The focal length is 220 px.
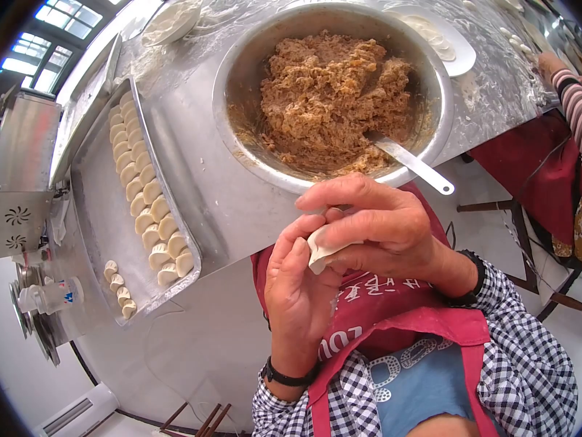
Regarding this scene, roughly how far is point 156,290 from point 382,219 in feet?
1.364

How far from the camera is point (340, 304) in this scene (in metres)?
0.279

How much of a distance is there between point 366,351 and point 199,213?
0.312 m

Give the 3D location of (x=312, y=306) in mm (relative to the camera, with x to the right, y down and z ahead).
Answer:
(20, 83, 200)

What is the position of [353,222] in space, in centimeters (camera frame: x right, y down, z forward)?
(4.2, 0.3, 14.5)

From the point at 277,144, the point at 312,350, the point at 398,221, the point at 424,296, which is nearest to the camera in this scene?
the point at 398,221

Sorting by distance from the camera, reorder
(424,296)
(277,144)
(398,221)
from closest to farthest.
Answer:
(398,221) < (424,296) < (277,144)

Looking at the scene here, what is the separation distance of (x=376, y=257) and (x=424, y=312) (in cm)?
8.2

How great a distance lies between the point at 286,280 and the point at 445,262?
150mm

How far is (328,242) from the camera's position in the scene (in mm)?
155

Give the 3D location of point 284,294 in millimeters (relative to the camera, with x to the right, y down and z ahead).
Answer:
(-6, 61, 173)

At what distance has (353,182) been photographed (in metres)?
0.151

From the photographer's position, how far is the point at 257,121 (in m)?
0.287

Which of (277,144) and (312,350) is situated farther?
(277,144)

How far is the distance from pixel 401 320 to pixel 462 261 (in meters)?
0.101

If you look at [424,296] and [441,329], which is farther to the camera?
[424,296]

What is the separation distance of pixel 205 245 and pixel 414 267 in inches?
11.74

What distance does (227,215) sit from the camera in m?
0.325

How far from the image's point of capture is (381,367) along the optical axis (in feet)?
0.623

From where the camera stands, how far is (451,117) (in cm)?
18.3

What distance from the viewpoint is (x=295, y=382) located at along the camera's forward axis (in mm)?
220

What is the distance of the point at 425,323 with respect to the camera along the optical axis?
152mm
